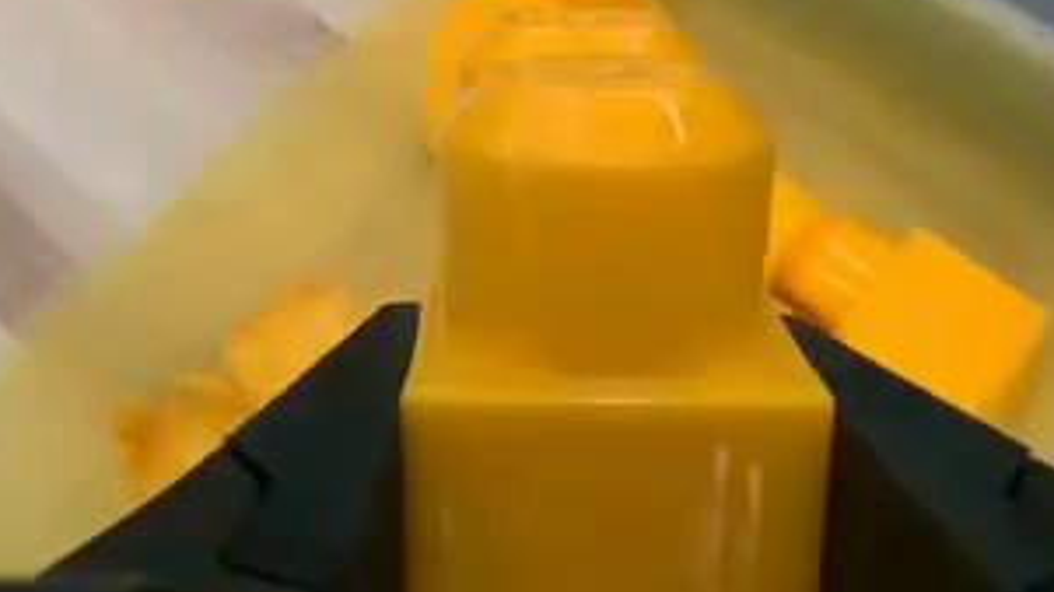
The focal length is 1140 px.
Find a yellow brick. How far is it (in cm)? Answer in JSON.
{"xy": [597, 369], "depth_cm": 8.4}
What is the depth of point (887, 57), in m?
0.305
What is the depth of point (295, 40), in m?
0.360
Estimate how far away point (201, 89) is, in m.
0.352
